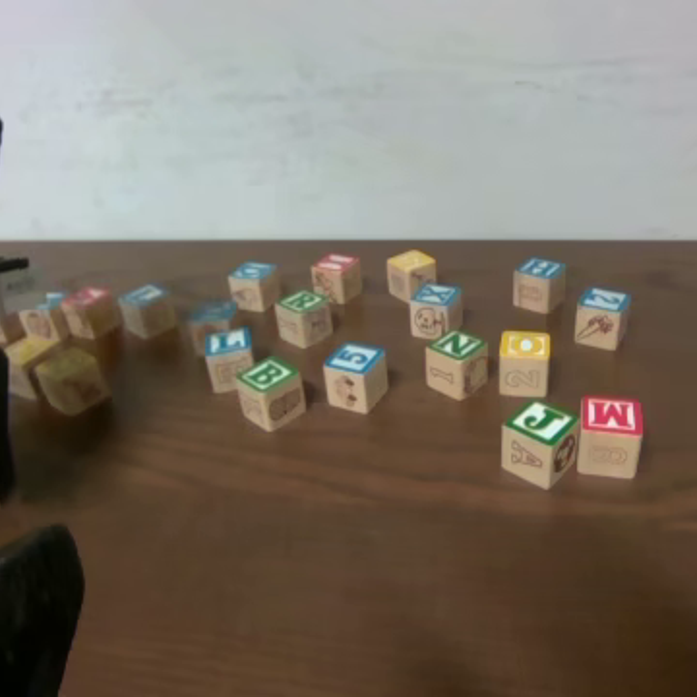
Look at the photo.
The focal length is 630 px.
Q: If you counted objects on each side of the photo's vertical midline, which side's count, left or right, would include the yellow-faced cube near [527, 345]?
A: right
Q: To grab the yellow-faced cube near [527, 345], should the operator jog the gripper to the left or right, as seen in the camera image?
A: right
